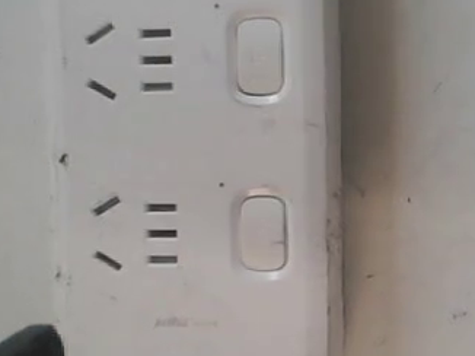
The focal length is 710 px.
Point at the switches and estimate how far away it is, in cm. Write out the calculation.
Pixel: (261, 232)
Edges: (262, 194), (262, 270)
Apparent size = 270 - 194 = 76 px
Real size ≈ 1.7 cm
Distance from the camera = focal length · real size / apparent size = 710 · 1.7 / 76 = 15.9 cm
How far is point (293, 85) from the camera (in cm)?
16.1
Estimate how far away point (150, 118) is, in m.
0.167
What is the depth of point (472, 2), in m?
0.184
